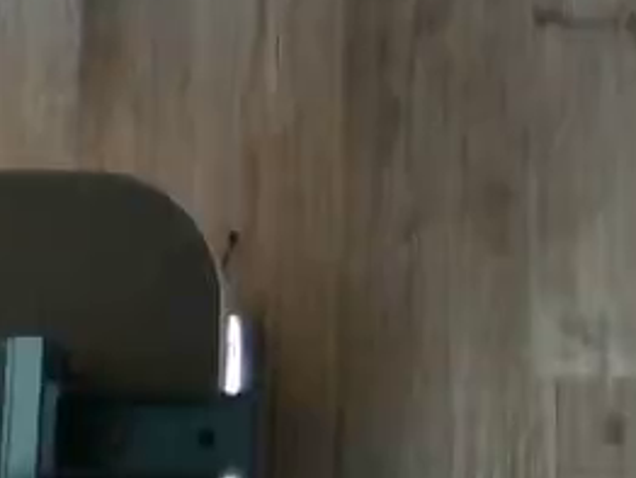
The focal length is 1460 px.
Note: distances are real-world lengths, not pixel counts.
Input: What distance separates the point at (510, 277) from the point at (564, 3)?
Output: roughly 21.3 centimeters
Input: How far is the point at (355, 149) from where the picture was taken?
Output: roughly 108.6 centimeters
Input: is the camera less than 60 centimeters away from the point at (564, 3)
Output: no
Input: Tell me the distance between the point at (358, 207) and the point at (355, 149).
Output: roughly 4.5 centimeters
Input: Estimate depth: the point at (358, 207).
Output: roughly 107.6 centimeters
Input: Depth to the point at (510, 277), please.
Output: roughly 105.7 centimeters
